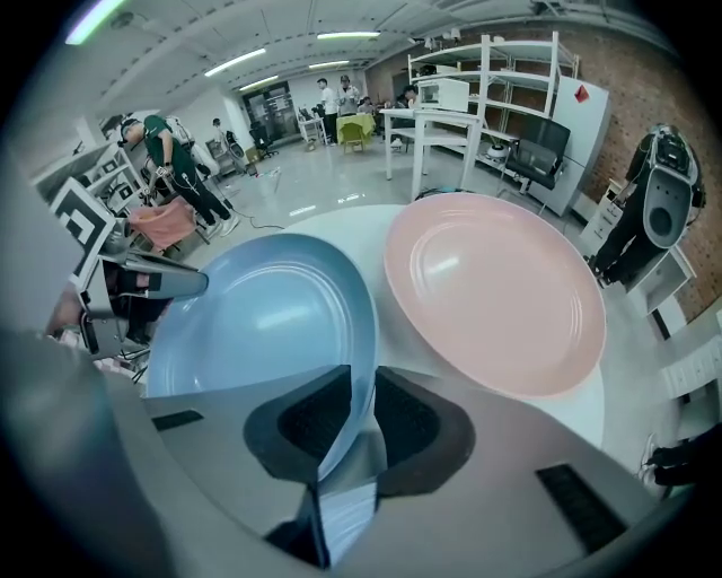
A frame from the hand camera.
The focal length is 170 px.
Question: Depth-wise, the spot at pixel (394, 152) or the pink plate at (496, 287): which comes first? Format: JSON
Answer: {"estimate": "pink plate at (496, 287)"}

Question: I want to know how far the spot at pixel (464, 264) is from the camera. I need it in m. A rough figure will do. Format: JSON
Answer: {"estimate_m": 0.17}

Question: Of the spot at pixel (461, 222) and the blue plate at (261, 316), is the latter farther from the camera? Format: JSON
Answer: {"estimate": false}

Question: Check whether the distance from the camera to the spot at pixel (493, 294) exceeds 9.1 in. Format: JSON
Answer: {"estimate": false}

